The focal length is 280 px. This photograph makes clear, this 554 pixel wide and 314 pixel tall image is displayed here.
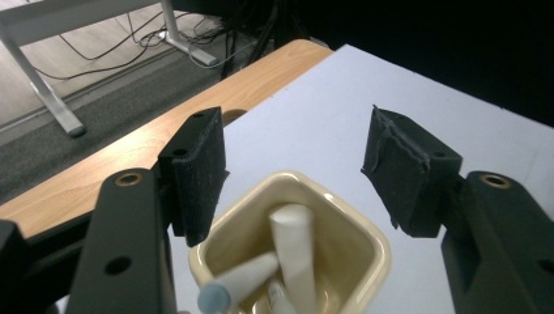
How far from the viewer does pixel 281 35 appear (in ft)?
4.51

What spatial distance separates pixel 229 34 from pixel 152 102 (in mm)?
736

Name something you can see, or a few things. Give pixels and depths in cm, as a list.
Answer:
- cup (365, 236): 14.4 cm

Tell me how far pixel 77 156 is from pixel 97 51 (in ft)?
2.63

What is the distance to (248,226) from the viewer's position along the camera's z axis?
0.17 metres

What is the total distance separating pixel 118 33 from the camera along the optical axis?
176.1cm

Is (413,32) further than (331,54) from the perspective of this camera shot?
Yes

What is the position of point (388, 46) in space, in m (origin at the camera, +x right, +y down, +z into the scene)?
(0.305, -0.296, 0.758)

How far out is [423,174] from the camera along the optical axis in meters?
0.08

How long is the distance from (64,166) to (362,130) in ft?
3.89

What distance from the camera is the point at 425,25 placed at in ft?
2.15

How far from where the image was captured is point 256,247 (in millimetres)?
187

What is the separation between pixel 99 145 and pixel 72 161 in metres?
0.11

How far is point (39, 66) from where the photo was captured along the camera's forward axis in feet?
4.87

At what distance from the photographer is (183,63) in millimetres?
1588

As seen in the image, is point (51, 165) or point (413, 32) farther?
point (51, 165)

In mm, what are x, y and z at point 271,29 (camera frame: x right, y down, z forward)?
(-21, -606, 1348)

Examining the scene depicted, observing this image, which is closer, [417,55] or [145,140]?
[145,140]
